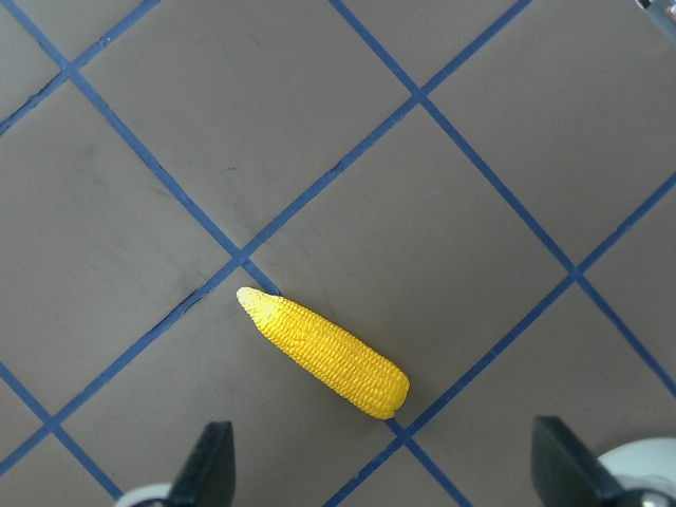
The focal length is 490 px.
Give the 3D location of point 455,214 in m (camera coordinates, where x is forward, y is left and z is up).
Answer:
(0.491, -0.114, 0.038)

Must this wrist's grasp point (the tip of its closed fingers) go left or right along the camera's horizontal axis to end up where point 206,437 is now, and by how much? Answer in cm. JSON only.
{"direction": "left", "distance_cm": 4.9}

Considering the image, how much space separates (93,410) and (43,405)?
0.153 ft

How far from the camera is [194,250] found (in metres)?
0.474

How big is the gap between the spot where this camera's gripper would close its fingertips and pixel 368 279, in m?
0.327

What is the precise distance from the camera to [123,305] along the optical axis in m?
0.469

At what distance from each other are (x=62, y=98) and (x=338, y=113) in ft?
0.868

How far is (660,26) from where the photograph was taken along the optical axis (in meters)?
0.507

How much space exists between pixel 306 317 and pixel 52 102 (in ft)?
1.045

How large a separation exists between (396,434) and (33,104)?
476mm

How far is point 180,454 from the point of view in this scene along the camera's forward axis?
472 millimetres

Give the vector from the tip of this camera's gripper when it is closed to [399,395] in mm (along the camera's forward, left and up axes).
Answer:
(283, -40, -71)

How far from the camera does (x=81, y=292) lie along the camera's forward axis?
18.37 inches

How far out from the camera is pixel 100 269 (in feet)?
1.535

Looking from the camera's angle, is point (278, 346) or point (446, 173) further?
point (446, 173)

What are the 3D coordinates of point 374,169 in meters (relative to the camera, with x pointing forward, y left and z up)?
(0.486, -0.032, 0.083)

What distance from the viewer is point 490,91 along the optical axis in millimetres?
494

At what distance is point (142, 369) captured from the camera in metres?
0.470

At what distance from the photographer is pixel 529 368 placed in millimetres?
495

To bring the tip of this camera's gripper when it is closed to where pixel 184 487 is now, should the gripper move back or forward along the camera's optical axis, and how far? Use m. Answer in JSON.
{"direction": "back", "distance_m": 0.049}

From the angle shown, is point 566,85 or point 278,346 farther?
point 566,85

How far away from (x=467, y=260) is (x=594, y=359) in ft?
0.547

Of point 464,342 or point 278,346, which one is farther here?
point 464,342

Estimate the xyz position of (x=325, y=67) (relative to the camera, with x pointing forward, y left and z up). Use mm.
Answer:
(483, 17, 184)

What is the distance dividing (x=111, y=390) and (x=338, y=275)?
9.61 inches
